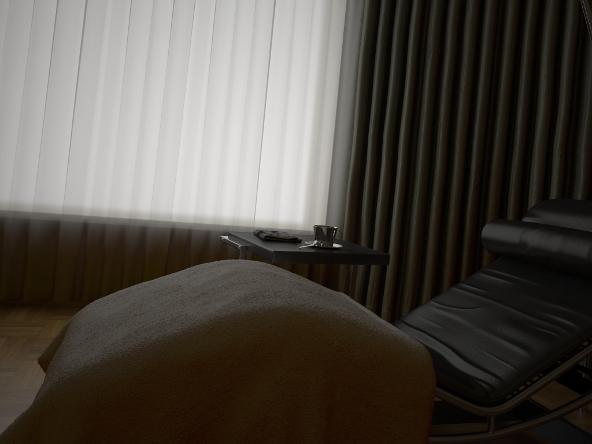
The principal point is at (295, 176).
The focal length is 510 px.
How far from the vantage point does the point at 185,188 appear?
2.79m

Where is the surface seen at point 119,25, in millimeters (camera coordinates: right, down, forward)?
(-919, -788, 2666)

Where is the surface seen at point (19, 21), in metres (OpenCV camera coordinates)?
(-1.38, -0.77, 2.55)

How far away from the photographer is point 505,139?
2.61m

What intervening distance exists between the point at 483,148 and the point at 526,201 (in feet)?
1.13

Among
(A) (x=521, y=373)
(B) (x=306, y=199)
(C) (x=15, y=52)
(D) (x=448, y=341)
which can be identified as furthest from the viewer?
(B) (x=306, y=199)

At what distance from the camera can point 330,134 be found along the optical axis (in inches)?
120

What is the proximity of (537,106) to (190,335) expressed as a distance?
2.21 meters

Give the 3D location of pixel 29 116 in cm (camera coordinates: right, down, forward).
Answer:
(-133, -30, 255)

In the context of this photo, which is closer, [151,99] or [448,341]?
[448,341]

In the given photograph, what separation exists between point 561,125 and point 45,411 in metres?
2.41

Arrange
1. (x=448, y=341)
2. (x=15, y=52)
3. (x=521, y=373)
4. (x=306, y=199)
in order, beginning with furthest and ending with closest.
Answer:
1. (x=306, y=199)
2. (x=15, y=52)
3. (x=448, y=341)
4. (x=521, y=373)

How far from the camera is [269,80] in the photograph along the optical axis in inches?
115

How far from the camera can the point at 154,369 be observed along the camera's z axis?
0.96 m

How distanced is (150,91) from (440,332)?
192 centimetres

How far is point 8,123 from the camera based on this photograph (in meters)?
2.55

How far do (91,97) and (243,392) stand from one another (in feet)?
6.73

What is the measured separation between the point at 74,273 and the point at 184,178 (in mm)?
737

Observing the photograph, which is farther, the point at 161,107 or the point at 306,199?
the point at 306,199

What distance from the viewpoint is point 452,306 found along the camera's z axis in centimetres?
167

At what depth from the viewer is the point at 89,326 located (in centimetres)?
122

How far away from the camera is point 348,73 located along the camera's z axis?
3037 mm

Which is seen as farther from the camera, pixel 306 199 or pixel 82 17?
pixel 306 199
